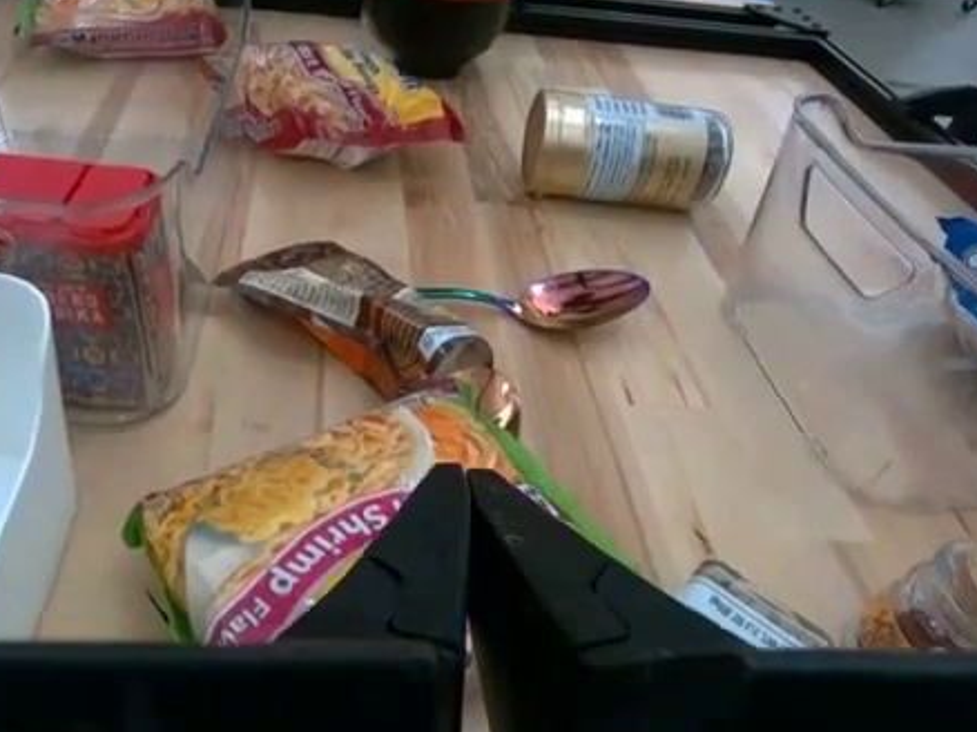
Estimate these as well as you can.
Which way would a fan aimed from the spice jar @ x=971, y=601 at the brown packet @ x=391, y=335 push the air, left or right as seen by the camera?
Left.

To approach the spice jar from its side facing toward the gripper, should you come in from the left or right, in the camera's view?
Left.

